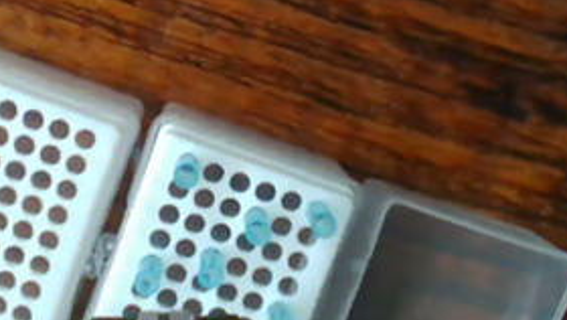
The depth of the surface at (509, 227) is 412 mm.
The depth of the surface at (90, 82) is 380 mm.
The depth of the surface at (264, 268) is 354 mm.
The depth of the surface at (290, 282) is 358 mm.
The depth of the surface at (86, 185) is 342 mm.
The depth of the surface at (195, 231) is 350 mm.
